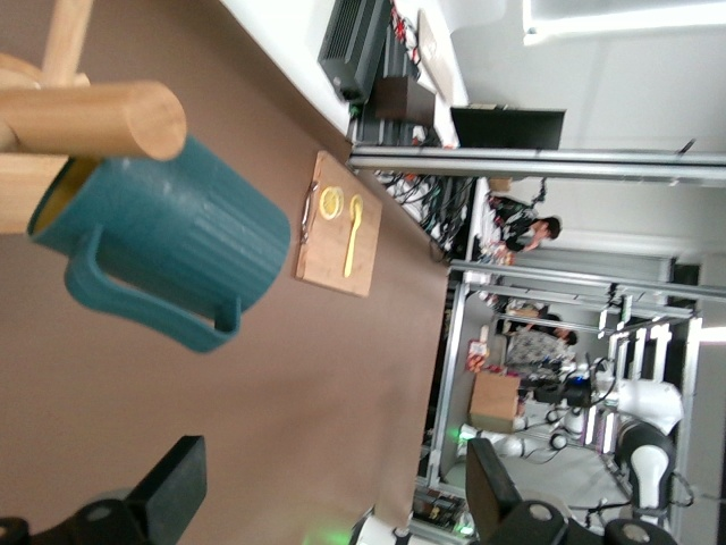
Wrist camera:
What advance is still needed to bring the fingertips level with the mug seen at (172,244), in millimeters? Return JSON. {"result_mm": 35}
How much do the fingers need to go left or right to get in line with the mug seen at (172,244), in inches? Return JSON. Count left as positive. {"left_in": 2.9}
